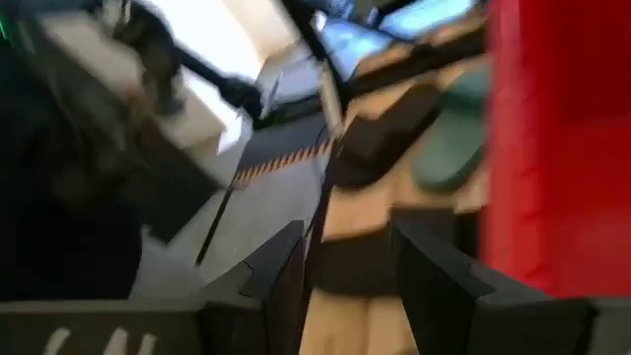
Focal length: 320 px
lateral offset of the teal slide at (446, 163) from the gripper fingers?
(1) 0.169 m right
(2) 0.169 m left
(1)
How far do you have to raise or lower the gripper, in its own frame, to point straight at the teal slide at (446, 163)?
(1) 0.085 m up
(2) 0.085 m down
(2)
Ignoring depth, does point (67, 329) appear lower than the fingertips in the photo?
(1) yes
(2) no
(1)
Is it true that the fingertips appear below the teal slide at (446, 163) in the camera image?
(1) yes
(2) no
(1)
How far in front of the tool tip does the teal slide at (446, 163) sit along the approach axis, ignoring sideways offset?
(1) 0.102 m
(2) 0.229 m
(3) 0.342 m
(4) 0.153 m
(3)
